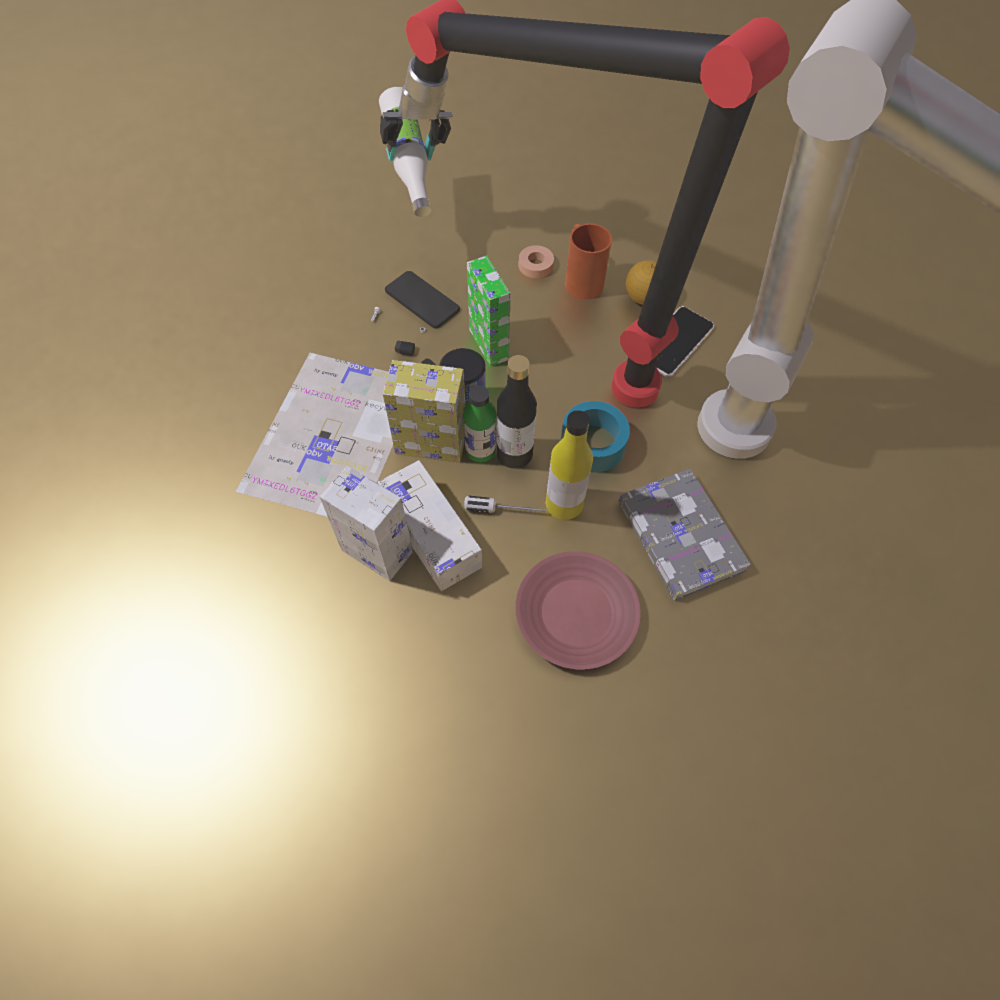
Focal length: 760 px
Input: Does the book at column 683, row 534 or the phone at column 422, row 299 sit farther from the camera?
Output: The phone
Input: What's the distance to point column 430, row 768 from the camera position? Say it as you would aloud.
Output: One hundred two centimetres
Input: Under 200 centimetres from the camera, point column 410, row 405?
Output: Yes
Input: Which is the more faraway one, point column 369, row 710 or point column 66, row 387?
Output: Point column 66, row 387
